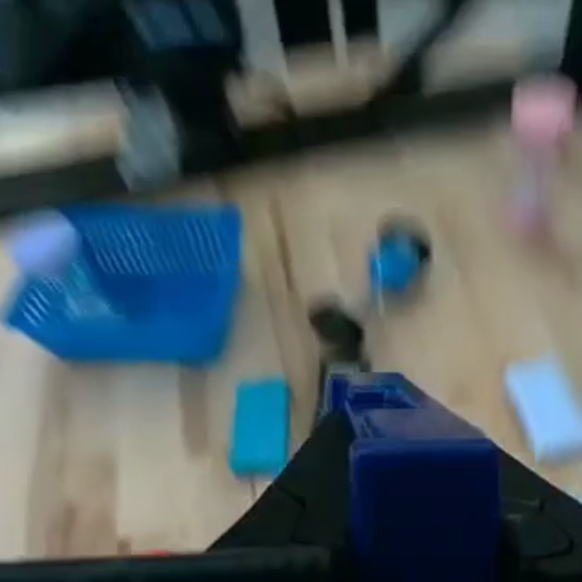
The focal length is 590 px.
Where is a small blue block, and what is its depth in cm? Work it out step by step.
Location: (258, 457)
Edges: (258, 380), (258, 475)
Apparent span = 475 − 380 = 95 px
Actual span ≈ 6.4 cm
Depth = focal length × actual span / apparent span = 590 × 6.4 / 95 = 39.7 cm
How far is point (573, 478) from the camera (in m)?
0.36
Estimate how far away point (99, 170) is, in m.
0.57
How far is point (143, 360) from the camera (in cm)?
43.6
